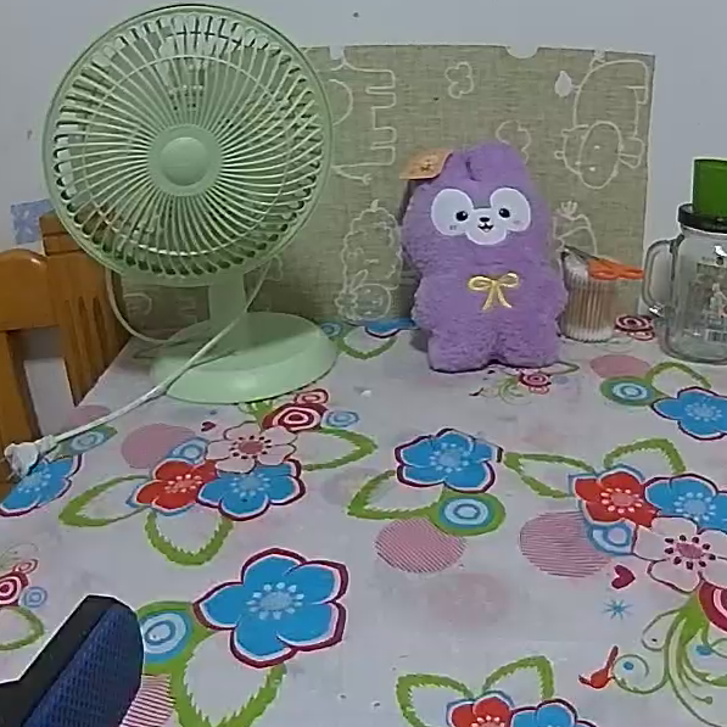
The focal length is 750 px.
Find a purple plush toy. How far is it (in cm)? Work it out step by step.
Pixel: (476, 228)
Endpoints: (417, 267), (550, 249)
Size in the image = √((550 − 417)² + (267 − 249)²) = 134 px
True size ≈ 12.3 cm
Depth = focal length × true size / size in the image = 750 × 12.3 / 134 = 68.8 cm
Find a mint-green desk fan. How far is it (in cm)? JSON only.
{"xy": [185, 145], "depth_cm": 47.9}
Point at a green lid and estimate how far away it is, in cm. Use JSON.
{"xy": [720, 184], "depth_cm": 62.8}
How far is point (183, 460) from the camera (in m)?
0.529
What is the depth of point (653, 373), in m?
0.668
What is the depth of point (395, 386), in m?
0.648
